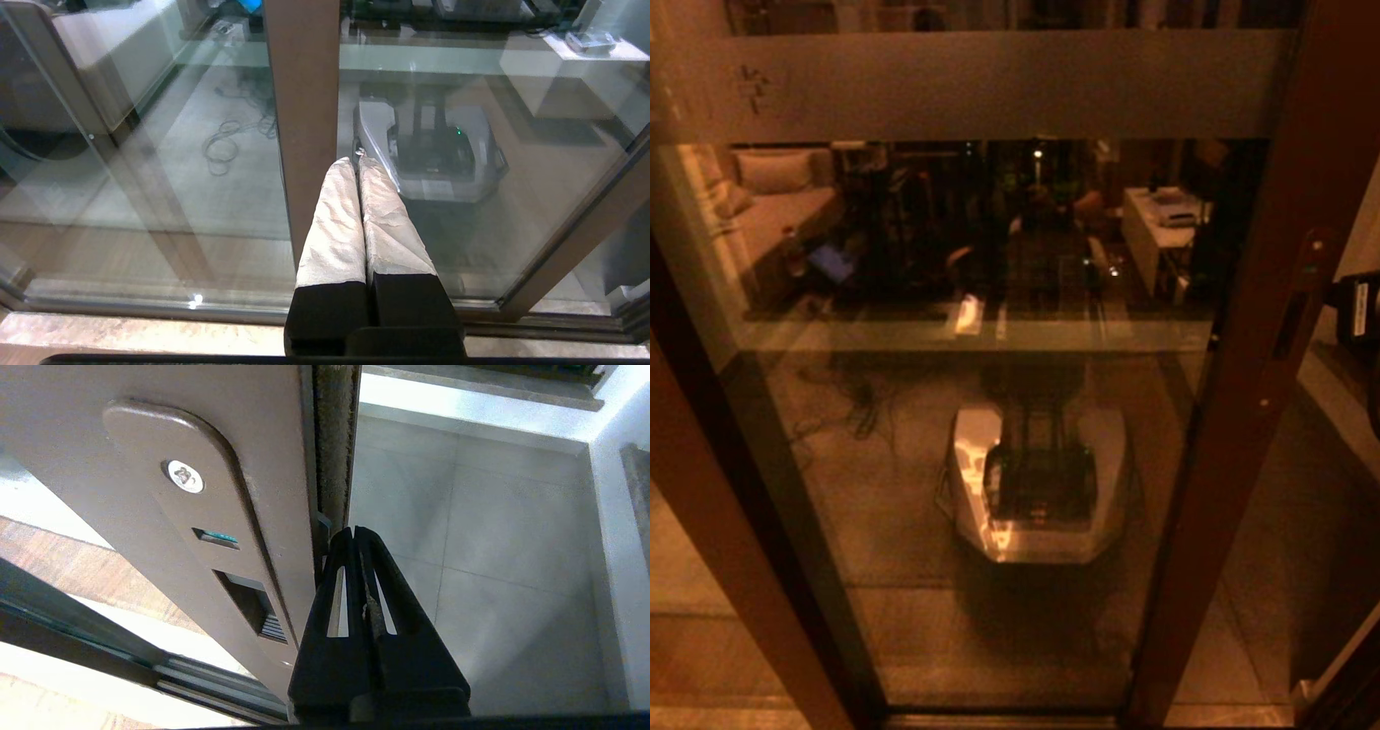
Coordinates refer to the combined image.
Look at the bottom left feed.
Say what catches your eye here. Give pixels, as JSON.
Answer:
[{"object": "handle plate", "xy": [213, 532]}]

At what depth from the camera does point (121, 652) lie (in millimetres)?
878

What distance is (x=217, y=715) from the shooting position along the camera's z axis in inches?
42.13

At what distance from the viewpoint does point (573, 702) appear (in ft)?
3.55
